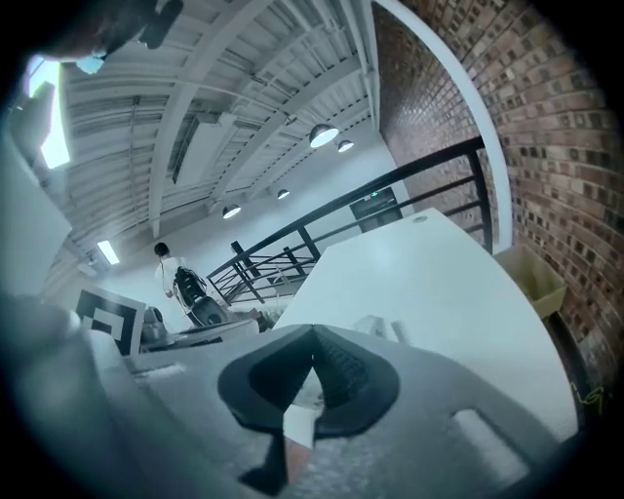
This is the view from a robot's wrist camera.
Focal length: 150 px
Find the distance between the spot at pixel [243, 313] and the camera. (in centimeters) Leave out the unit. 258.3
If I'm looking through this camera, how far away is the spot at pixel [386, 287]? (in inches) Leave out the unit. 13.2
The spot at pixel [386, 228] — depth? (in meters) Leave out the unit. 0.667
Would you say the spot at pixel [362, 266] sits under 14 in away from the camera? No
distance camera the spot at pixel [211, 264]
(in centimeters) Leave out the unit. 401.0
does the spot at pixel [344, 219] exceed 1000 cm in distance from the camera No
